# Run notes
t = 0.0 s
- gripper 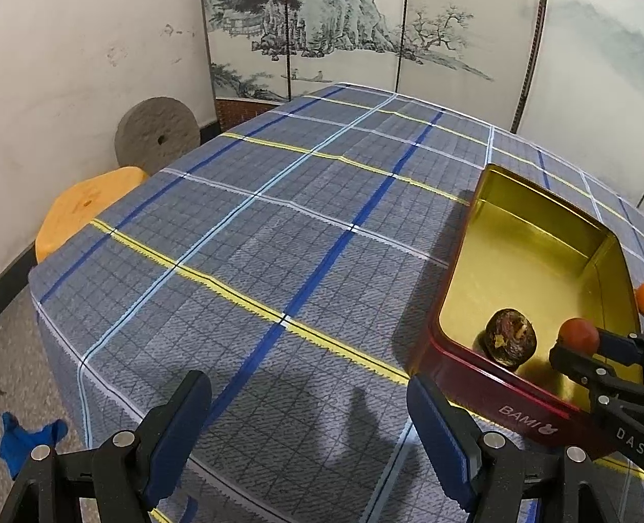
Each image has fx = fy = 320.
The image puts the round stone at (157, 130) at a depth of 125.7 centimeters.
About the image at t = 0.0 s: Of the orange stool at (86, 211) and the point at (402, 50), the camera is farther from the point at (402, 50).
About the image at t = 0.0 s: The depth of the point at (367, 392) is 17.1 centimeters.
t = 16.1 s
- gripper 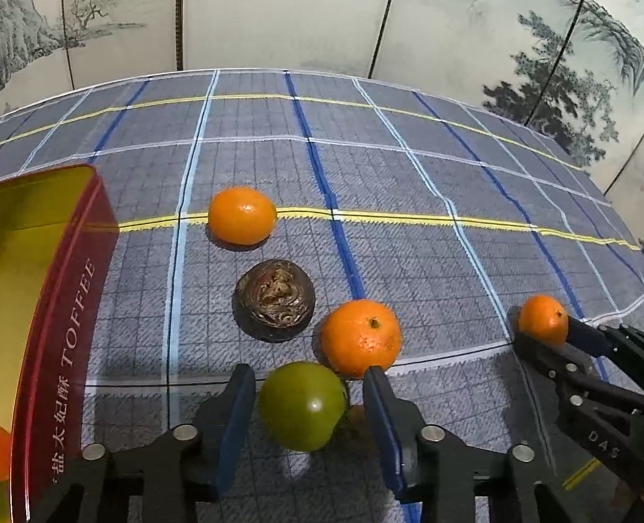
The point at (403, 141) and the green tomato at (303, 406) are 29.5 centimeters apart.
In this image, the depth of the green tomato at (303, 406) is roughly 10.3 centimeters.
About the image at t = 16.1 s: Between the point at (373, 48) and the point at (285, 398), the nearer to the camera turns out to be the point at (285, 398).
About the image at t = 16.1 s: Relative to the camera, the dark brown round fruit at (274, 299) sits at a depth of 14.0 centimeters.
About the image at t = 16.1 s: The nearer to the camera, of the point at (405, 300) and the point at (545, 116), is the point at (405, 300).
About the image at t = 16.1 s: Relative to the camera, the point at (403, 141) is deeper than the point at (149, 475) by 26.4 centimeters.
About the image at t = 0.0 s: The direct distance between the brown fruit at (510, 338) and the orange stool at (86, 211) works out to 76.3 centimeters.
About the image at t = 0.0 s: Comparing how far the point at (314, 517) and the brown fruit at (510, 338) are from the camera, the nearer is the point at (314, 517).
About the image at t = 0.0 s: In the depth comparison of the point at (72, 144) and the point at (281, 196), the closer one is the point at (281, 196).
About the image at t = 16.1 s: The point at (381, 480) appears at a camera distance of 11.5 centimeters.
